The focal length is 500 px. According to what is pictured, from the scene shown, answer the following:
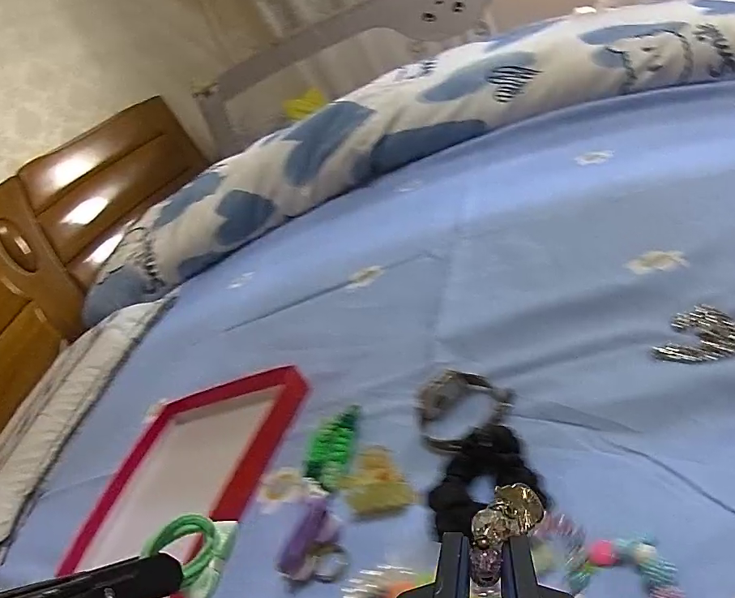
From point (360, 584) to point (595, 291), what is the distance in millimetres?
273

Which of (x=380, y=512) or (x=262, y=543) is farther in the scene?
(x=262, y=543)

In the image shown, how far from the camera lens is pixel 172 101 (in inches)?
72.55

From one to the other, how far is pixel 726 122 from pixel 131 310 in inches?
44.25

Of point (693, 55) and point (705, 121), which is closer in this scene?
point (705, 121)

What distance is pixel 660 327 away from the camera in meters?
0.294

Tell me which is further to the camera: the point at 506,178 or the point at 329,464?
the point at 506,178

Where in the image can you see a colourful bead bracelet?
[506,512]

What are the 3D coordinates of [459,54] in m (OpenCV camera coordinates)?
(0.172, -0.568, 1.038)

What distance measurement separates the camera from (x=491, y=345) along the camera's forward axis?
36.5cm

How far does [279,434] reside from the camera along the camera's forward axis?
0.399 metres

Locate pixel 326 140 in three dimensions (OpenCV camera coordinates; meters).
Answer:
(-0.096, -0.330, 1.005)

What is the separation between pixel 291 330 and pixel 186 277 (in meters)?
0.624

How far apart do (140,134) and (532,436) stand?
5.958 feet

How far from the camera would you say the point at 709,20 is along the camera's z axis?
70.8cm

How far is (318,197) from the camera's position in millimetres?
1028

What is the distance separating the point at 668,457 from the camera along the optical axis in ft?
0.680

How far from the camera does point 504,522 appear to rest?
0.124 m
